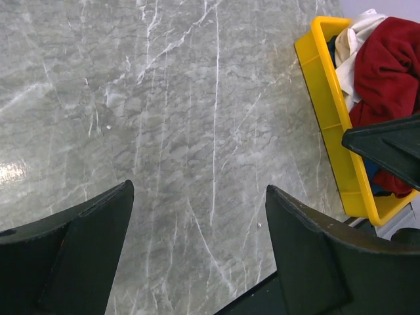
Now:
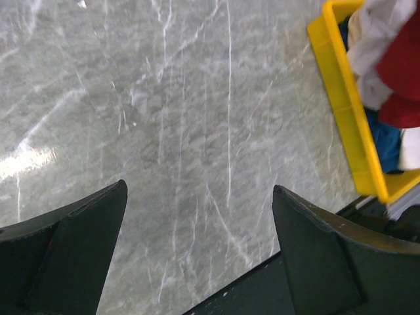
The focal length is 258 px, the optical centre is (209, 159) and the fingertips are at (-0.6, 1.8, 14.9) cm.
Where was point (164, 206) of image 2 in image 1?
[138, 223]
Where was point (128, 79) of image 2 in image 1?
[104, 77]
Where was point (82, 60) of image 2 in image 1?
[51, 51]
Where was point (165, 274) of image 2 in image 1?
[134, 306]
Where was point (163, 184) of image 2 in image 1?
[138, 197]
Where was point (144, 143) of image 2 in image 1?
[118, 149]
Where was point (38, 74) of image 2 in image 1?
out of view
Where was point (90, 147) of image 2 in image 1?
[52, 151]
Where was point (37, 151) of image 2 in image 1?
out of view
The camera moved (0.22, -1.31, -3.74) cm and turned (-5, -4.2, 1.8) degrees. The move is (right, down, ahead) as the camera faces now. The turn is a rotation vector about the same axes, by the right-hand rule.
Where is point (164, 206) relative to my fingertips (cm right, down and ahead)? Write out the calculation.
Same point in image 1: (138, 223)
Lens distortion: small
Without the rotation = (138, 223) rotated by (5, 4.2, -1.8) degrees = (161, 200)
Parallax in y = 200 - 206 = -6 px, too small to triangulate
Estimated depth ~ 33.6 cm
Right of the camera = (x - centre x) * depth / focal length = (164 - 209) * 33.6 / 258 = -5.9 cm
Down from the camera = (y - centre y) * depth / focal length = (206 - 159) * 33.6 / 258 = 6.1 cm
Offset = (right, down, depth) - fingertips = (-5.9, 6.1, 33.6) - (-0.6, 1.8, 14.9) = (-5.3, 4.3, 18.7) cm
Between the fingers? no
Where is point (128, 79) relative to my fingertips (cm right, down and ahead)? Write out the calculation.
Same point in image 1: (104, 77)
Lens distortion: small
Without the rotation = (104, 77) rotated by (5, 4.2, -1.8) degrees = (120, 57)
Parallax in y = 57 - 79 = -22 px
Pixels from centre = 57 - 159 = -102 px
Depth = (focal length * move down - pixels from centre * move ahead) / parallax = (258 * (-1.31) - (-102) * (-3.74)) / (-22) = (-337.98 - 381.48) / (-22) = -719.46 / (-22) = 32.7 cm
Right of the camera = (x - centre x) * depth / focal length = (128 - 209) * 32.7 / 258 = -10.3 cm
Down from the camera = (y - centre y) * depth / focal length = (79 - 159) * 32.7 / 258 = -10.1 cm
Offset = (right, down, depth) - fingertips = (-10.3, -10.1, 32.7) - (-0.6, 1.8, 14.9) = (-9.7, -11.9, 17.8) cm
Between the fingers? no
